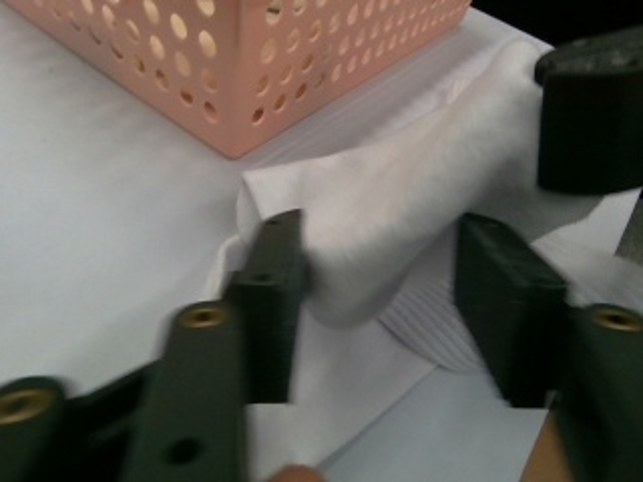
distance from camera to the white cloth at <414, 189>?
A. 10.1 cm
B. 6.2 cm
A
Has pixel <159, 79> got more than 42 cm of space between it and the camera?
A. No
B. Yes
A
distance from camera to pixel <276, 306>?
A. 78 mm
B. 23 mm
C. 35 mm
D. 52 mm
A
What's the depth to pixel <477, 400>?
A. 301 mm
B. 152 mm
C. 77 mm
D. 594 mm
B
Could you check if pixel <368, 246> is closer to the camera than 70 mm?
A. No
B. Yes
A
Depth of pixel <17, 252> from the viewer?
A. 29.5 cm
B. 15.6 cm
B
